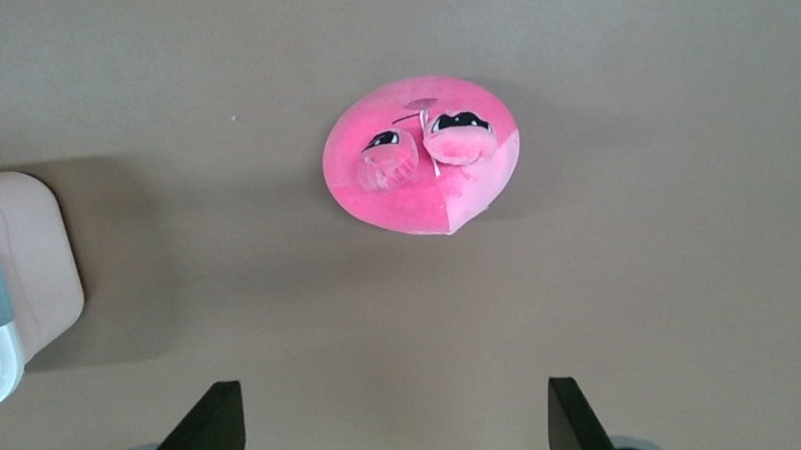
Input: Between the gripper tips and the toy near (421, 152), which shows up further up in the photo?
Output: The toy near (421, 152)
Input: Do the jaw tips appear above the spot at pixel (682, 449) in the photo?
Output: Yes
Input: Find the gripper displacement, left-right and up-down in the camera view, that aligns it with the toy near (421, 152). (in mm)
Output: 6 millimeters to the right; 69 millimeters up
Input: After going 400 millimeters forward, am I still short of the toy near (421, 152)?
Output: No
